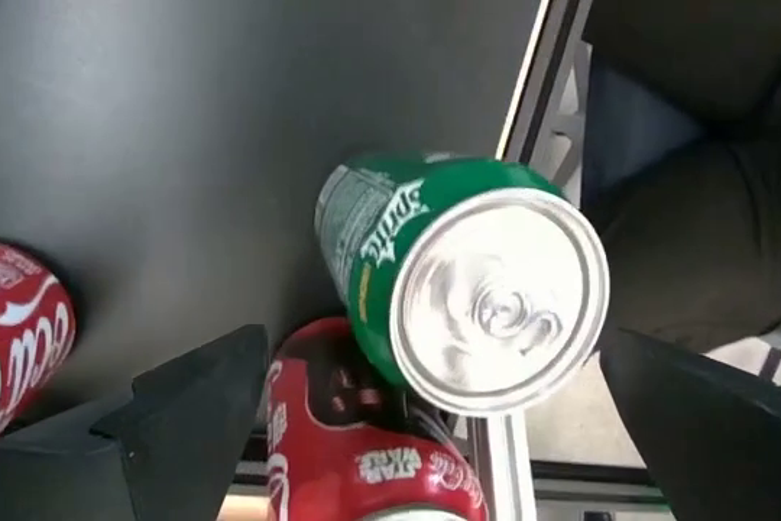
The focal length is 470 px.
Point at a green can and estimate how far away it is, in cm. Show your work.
Pixel: (464, 253)
Endpoints: (461, 158), (461, 413)
Size in the image = 413 - 158 = 255 px
Actual size ~ 6.2 cm
Depth = focal length * actual size / size in the image = 470 * 6.2 / 255 = 11.4 cm
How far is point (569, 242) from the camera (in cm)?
11.0
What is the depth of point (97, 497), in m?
0.054
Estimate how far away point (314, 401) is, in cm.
15.8
